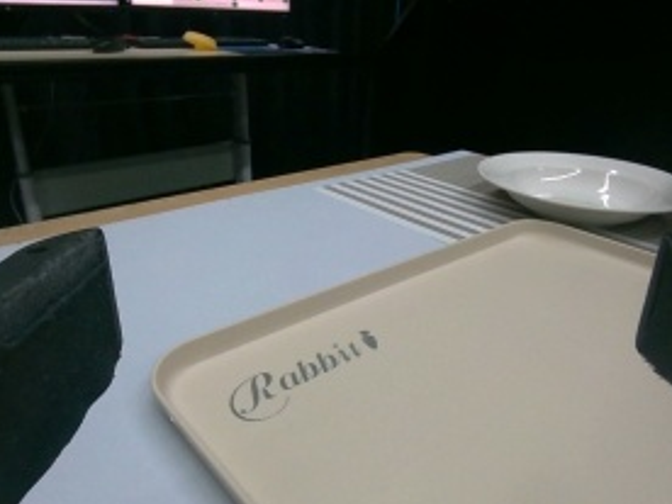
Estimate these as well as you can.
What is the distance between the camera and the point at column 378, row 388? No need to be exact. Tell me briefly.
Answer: The depth is 278 millimetres.
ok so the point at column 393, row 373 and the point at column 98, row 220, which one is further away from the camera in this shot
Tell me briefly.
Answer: The farther one is the point at column 98, row 220.
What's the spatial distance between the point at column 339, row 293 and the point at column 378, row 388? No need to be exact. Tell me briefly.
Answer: Straight line: 92 millimetres.
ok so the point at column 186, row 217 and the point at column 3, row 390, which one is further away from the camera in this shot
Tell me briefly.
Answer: The point at column 186, row 217 is deeper.
